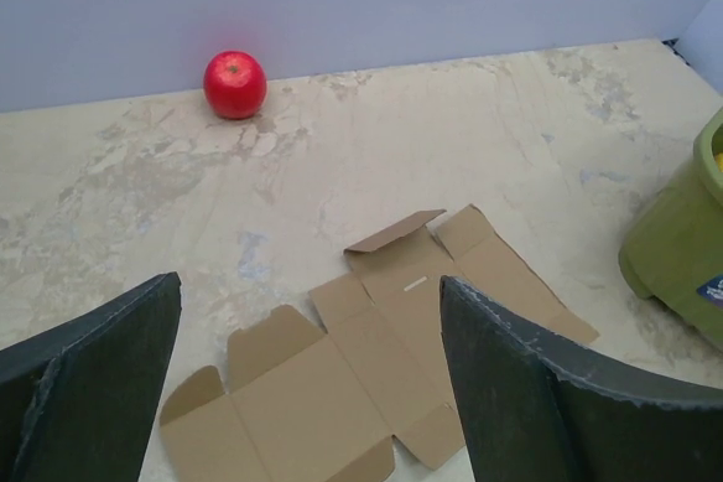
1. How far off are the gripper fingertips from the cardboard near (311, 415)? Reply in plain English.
Measured from the fingertips, the cardboard near (311, 415) is 0.300 meters away.
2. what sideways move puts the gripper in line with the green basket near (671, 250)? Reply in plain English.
Measured left/right from the fingertips, the green basket near (671, 250) sits 0.326 meters to the right.
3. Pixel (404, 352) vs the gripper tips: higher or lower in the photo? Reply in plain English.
Pixel (404, 352) is lower in the photo.
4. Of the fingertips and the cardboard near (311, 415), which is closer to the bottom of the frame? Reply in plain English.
The cardboard near (311, 415) is closer to the bottom edge than the fingertips.
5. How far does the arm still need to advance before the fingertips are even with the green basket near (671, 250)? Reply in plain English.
The remaining forward travel before the fingers are even with the green basket near (671, 250) is 0.185 meters.
